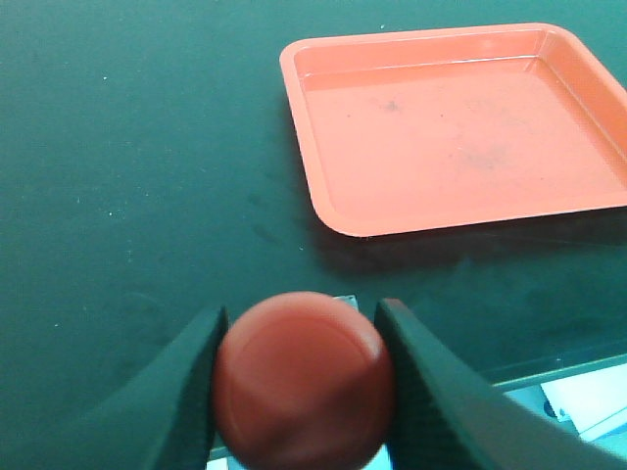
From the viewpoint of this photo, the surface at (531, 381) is 33.3 centimeters away.
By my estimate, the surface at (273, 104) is 50.3 centimeters from the camera.
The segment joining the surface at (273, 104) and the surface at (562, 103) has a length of 30.5 centimeters.
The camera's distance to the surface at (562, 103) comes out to 51.6 centimeters.
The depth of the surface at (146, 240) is 39.2 centimeters.
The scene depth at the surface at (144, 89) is 51.4 centimeters.
